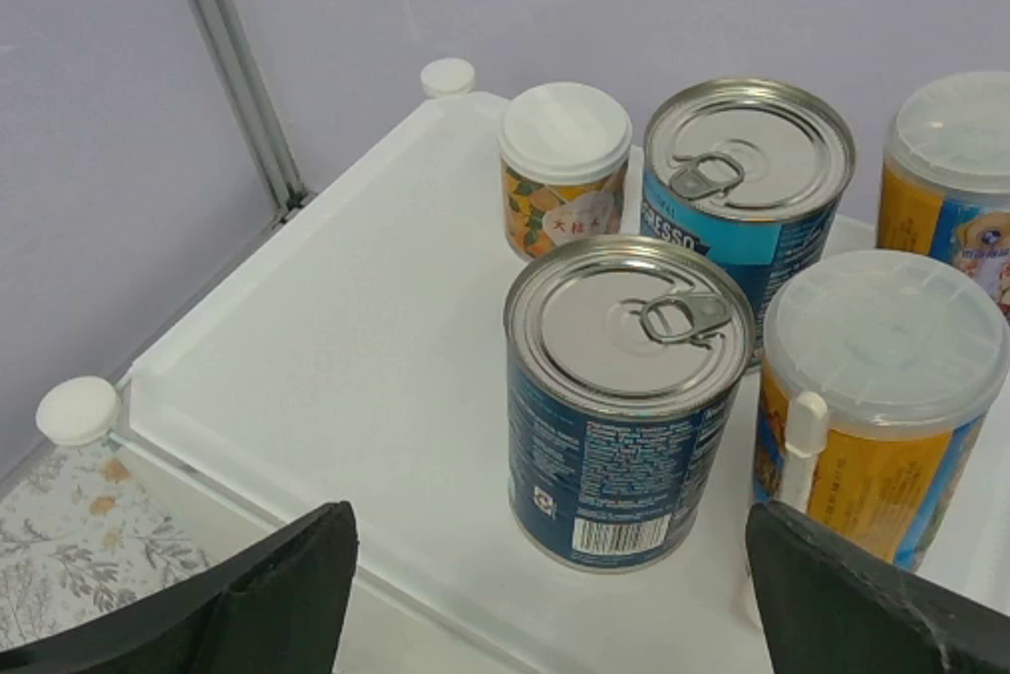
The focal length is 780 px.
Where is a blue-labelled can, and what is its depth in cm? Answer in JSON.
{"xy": [631, 337], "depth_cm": 26.8}
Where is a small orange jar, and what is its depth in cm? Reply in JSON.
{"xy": [563, 132], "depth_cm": 37.6}
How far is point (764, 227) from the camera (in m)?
0.299
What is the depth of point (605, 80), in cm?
61.2
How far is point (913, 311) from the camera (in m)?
0.221
